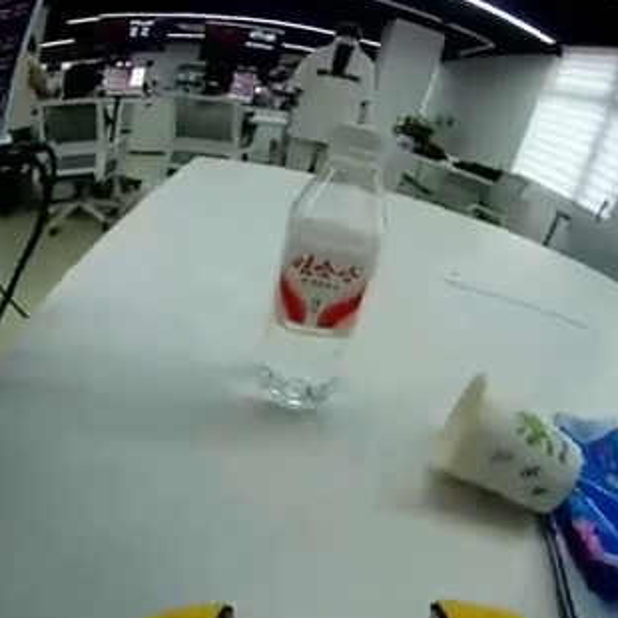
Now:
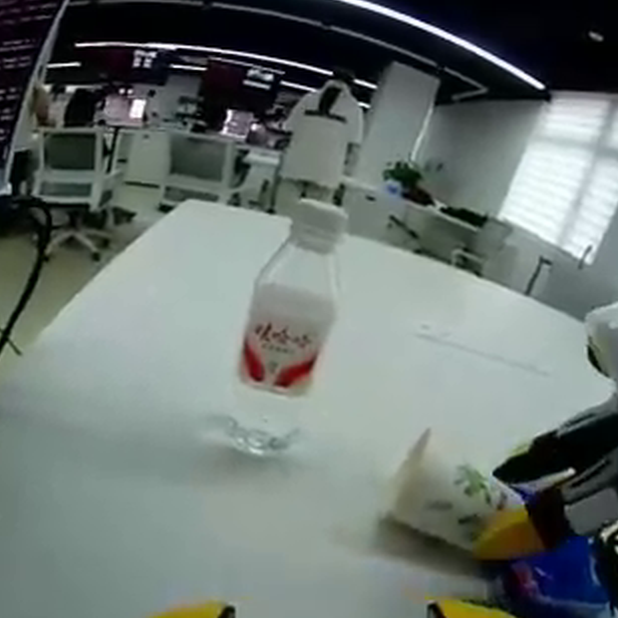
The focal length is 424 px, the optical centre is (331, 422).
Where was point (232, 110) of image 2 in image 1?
[236, 72]
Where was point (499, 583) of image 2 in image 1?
[559, 540]
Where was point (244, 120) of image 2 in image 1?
[248, 82]
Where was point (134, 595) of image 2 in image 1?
[165, 573]
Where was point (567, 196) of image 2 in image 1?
[581, 150]
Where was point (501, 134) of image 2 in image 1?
[511, 89]
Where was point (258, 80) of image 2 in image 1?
[260, 41]
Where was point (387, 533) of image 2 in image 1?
[439, 489]
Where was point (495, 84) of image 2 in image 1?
[503, 39]
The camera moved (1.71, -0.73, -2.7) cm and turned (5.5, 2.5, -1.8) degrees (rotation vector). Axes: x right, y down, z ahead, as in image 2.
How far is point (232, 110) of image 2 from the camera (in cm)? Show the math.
Same point in image 1: (236, 72)
Lens distortion: too large to triangulate
Estimated depth ≈ 253.6 cm
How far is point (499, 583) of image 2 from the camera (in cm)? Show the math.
Same point in image 1: (559, 540)
Lens distortion: too large to triangulate
Estimated depth ≈ 26.3 cm
